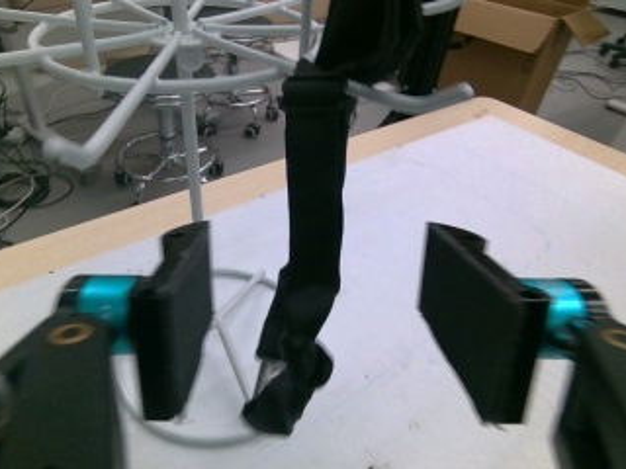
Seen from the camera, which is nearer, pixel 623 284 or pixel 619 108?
pixel 623 284

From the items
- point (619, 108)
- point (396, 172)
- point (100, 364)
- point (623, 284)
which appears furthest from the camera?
point (619, 108)

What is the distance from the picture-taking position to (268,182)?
1.526 ft

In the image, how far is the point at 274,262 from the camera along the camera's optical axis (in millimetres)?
353

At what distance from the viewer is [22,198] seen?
1.31 meters

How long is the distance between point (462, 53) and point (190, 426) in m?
2.12

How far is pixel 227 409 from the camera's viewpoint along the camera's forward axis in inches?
9.95

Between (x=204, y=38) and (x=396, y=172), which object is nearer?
(x=204, y=38)

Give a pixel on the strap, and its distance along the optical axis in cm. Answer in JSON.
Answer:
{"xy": [315, 196], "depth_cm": 11.5}

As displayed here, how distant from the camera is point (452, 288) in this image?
94 mm

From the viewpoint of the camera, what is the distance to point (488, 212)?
445 millimetres

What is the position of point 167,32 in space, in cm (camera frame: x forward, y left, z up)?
(14.4, 5.1, 7.1)

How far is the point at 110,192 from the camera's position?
1439 mm

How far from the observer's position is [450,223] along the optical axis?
0.42 m

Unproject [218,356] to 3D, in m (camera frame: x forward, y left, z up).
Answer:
(0.279, 0.064, -0.082)

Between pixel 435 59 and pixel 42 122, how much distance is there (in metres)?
1.43

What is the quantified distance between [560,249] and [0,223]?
1.45 m

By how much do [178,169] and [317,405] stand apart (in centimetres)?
142.8
